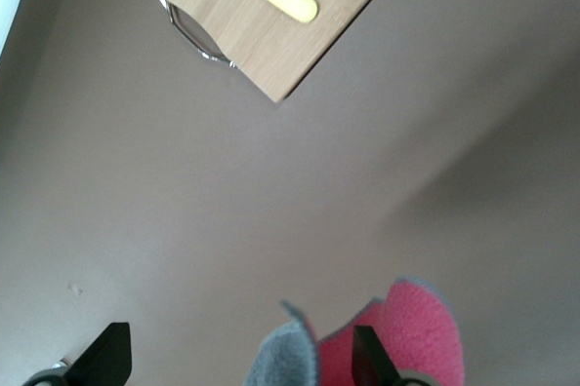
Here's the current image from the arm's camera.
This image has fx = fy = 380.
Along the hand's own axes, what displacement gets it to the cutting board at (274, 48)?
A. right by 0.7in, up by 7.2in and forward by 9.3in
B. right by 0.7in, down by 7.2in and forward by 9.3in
A.
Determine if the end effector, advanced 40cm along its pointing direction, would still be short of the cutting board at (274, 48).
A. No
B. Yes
A.
